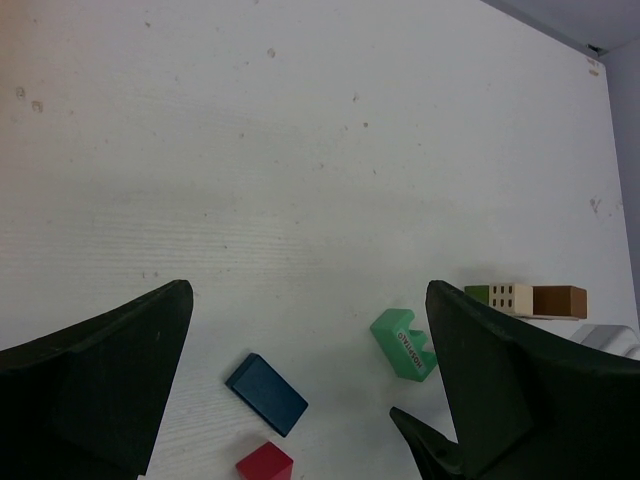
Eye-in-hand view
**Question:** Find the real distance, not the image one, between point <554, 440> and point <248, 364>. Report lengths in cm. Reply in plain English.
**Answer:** It's about 24.3 centimetres.

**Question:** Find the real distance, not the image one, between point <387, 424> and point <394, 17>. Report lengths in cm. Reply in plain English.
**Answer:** It's about 41.9 centimetres.

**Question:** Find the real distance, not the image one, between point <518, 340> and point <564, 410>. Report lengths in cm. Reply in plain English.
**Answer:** It's about 1.9 centimetres.

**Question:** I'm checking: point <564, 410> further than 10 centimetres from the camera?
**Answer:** no

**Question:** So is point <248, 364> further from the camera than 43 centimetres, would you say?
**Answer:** no

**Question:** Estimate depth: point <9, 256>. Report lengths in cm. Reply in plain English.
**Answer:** Maybe 22.9 centimetres.

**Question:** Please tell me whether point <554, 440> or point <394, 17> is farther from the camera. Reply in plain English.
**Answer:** I think point <394, 17>.

